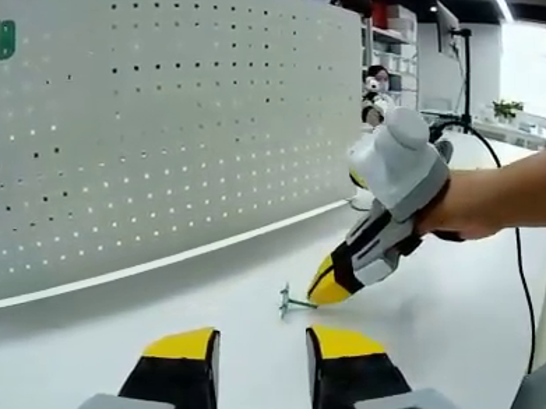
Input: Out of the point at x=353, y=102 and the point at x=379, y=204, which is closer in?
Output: The point at x=379, y=204.
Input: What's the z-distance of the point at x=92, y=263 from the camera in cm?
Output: 31.7cm.
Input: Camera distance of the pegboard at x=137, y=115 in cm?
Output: 29.9cm.
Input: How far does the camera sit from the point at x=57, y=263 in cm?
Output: 28.7cm.
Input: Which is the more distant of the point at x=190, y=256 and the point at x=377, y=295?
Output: The point at x=190, y=256.
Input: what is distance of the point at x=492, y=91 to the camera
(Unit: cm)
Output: 383.1cm.
